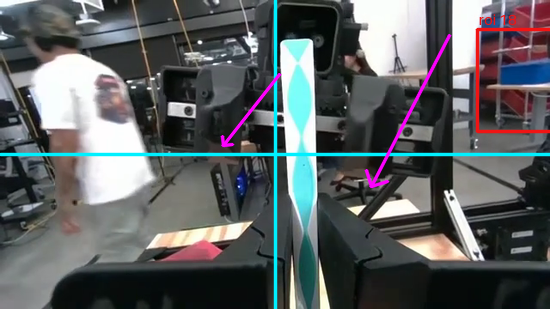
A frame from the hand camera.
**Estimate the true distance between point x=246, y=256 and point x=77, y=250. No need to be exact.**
I'd say 127 inches.

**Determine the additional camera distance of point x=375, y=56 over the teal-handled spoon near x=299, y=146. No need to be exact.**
That's about 184 inches.

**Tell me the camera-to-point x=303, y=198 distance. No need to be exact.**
That's 4 inches.

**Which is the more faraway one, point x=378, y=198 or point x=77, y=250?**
Point x=77, y=250 is the more distant one.

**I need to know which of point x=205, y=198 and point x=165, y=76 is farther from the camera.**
The farther one is point x=205, y=198.

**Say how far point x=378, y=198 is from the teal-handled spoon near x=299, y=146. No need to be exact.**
About 23 inches, straight-line.

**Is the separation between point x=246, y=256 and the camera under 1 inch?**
nope

